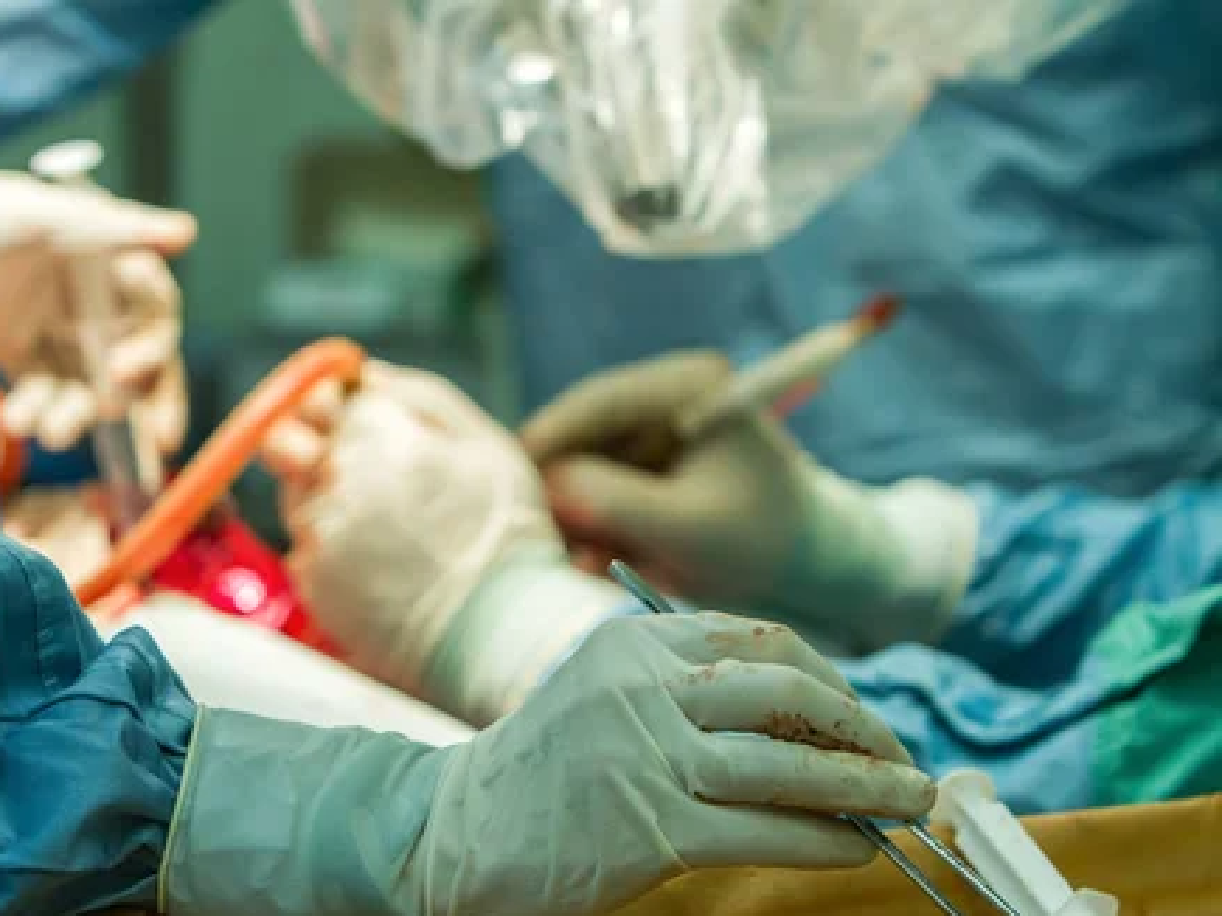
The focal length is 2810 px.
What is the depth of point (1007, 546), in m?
1.315
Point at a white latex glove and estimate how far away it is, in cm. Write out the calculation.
Position in the image: (537, 799)
Endpoints: (161, 872), (886, 731)
Span in the image = sqrt((886 - 161)^2 + (872 - 731)^2) = 739 px
Real span ≈ 20.8 cm
Distance = focal length * real span / span in the image = 2810 * 20.8 / 739 = 79.1 cm
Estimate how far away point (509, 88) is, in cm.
118.6
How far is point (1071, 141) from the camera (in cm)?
152.1
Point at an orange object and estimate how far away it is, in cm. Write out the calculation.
Position in the image: (223, 462)
Endpoints: (85, 602), (341, 341)
Span in the image = sqrt((341 - 85)^2 + (602 - 341)^2) = 366 px
Real span ≈ 15.2 cm
Distance = focal length * real span / span in the image = 2810 * 15.2 / 366 = 116.7 cm
